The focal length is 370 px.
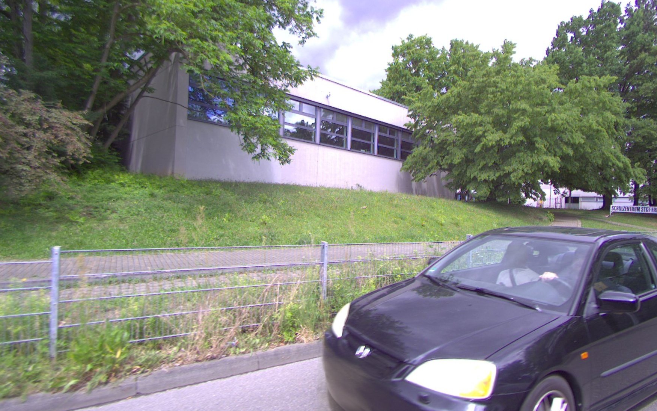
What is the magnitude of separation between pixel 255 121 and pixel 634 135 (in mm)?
29629

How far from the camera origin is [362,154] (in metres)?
28.7

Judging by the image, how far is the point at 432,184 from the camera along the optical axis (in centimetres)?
3542

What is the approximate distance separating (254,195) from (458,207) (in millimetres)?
11895

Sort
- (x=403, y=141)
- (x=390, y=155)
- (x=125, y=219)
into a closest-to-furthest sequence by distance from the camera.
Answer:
(x=125, y=219), (x=390, y=155), (x=403, y=141)

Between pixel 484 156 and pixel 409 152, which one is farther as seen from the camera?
pixel 409 152

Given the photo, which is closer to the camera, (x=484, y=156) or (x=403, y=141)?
(x=484, y=156)

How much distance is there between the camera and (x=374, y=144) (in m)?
29.6

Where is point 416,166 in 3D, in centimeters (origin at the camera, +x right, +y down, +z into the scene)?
(718, -305, 2987)

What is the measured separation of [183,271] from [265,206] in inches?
258

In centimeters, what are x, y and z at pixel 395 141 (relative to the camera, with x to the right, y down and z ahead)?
(579, -529, 3152)

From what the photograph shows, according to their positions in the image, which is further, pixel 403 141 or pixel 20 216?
pixel 403 141

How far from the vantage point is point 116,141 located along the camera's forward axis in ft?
85.6

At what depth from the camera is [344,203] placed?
1591cm

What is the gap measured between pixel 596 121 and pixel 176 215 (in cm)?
2473

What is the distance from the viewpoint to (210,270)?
286 inches

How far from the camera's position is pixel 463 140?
25773 mm

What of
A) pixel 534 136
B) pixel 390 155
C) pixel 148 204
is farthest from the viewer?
pixel 390 155

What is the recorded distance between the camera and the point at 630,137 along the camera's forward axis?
94.3 feet

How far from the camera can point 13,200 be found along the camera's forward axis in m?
10.5

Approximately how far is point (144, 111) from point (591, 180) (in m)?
29.7

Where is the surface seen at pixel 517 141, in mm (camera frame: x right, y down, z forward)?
(11883, -3891, 22832)

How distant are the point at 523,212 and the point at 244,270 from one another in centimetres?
2211
